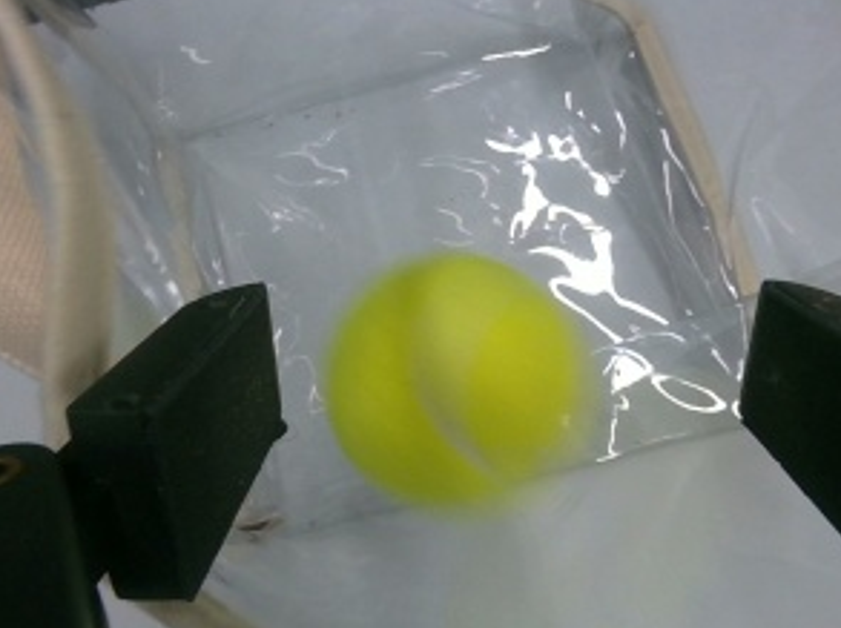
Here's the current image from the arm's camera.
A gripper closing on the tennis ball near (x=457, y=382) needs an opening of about 12 cm.
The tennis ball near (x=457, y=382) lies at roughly 28 cm from the camera.
